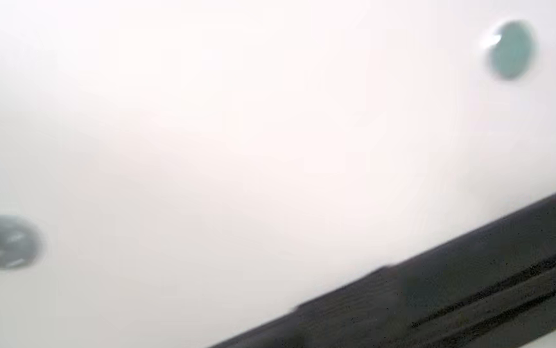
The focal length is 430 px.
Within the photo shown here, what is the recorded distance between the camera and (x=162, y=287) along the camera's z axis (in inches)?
3.49

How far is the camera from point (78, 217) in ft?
0.266

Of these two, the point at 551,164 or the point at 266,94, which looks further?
the point at 551,164

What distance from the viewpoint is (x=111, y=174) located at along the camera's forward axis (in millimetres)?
80

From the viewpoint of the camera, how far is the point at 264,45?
81mm

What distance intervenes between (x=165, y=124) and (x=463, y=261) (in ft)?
0.249

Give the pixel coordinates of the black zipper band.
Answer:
(501,277)

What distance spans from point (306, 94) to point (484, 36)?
3.9 cm

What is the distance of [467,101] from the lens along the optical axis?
0.305ft

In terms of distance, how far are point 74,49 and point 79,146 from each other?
0.60 inches

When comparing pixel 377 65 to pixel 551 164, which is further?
pixel 551 164

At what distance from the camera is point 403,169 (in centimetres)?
9.4

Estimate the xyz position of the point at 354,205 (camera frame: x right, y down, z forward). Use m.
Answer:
(0.017, 0.007, 0.093)

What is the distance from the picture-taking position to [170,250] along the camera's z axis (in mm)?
86

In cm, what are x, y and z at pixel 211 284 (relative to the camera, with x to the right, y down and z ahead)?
(-1.4, 2.2, 9.1)

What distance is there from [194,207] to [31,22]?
0.039 metres

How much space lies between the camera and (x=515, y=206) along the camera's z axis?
10.8cm
